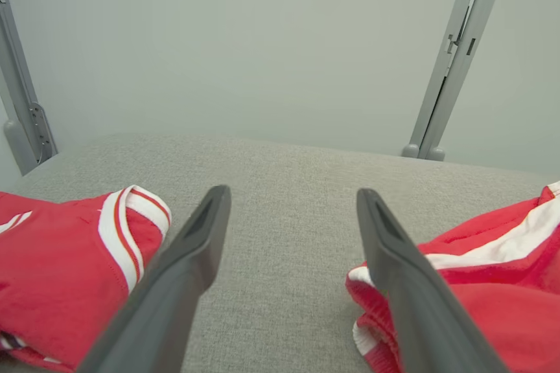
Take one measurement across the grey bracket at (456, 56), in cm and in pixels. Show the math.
Real span ≈ 7.3 cm
Endpoints: (439, 51), (470, 61)
Apparent span = sqrt((470 - 439)^2 + (61 - 51)^2) = 33 px
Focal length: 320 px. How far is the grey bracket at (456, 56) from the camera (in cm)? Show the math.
Distance = focal length * real span / apparent span = 320 * 7.3 / 33 = 70.8 cm
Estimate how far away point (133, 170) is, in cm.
35.5
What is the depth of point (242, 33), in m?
0.681
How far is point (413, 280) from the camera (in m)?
0.071
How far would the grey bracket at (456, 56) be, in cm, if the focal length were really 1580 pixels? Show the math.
Distance = focal length * real span / apparent span = 1580 * 7.3 / 33 = 349.5 cm
